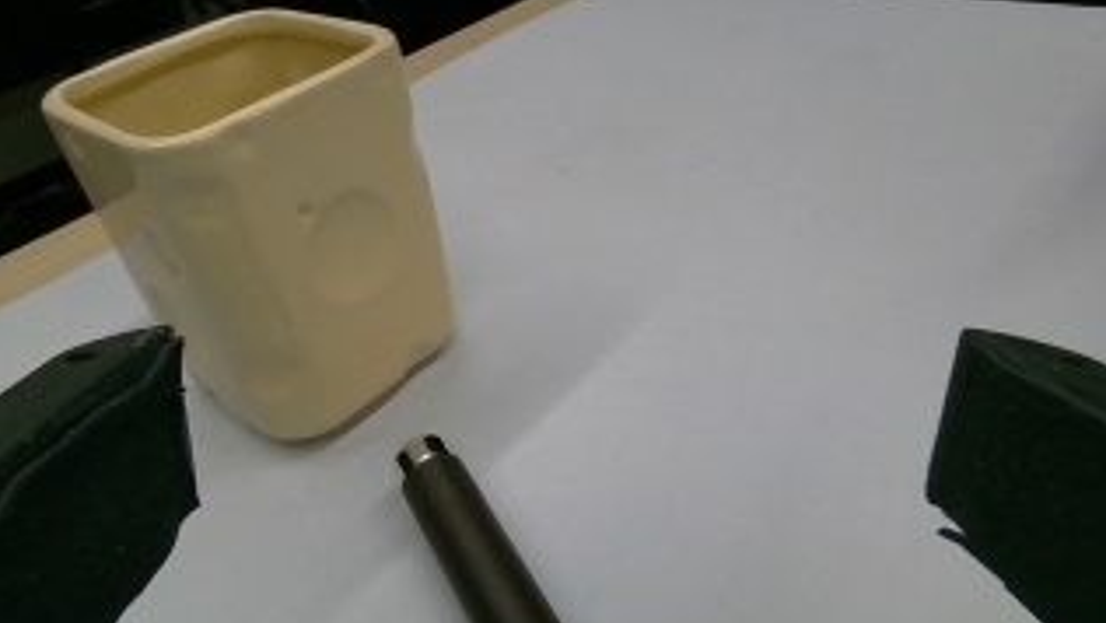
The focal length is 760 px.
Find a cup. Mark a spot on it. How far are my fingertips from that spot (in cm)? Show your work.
Where the fingertips would meet: pixel (575, 363), depth ≈ 11.2 cm
Cup: pixel (236, 131), depth ≈ 18.0 cm
Ahead = object depth - fingertip depth = 18.0 - 11.2 = 6.8 cm
Right of the fingertips ≈ -7.4 cm
Down from the fingertips ≈ -5.4 cm
Straight-line distance = sqrt(ahead^2 + right^2 + down^2) = sqrt(6.8^2 + (-7.4)^2 + (-5.4)^2) = 11.4 cm
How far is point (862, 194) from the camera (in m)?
0.320
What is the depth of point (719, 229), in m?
0.313
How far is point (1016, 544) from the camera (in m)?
0.077
